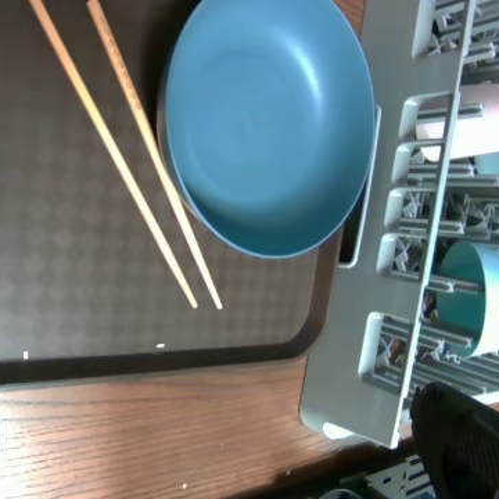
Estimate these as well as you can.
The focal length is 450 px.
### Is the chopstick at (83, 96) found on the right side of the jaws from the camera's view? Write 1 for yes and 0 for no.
0

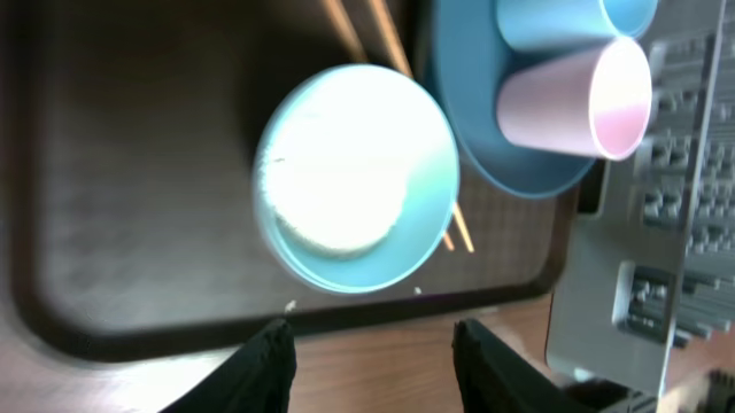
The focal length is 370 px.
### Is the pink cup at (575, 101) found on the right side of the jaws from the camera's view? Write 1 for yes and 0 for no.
1

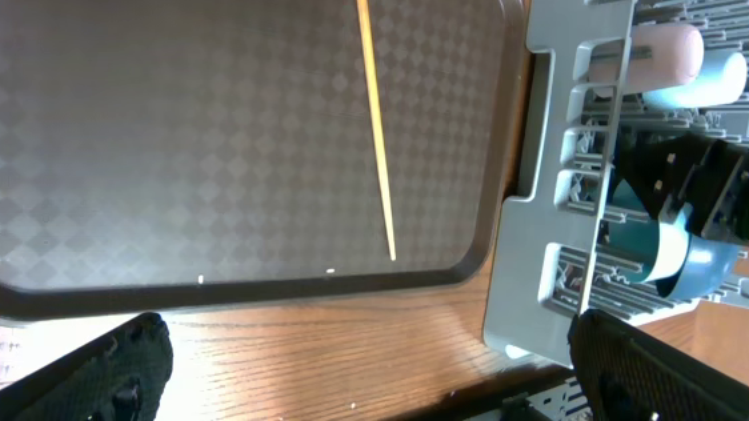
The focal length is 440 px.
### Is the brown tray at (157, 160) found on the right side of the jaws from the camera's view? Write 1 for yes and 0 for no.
0

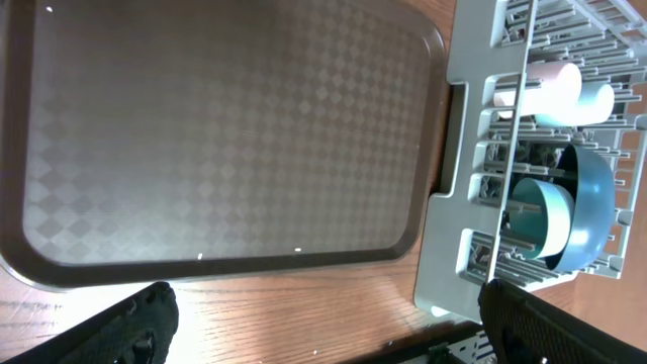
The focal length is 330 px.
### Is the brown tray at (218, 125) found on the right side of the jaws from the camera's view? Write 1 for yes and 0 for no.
0

